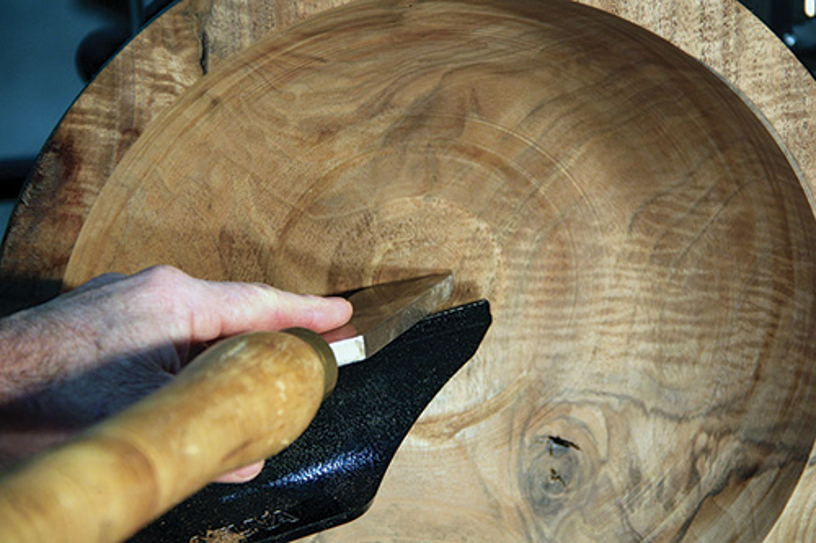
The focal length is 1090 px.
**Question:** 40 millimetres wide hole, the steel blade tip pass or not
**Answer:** Yes.

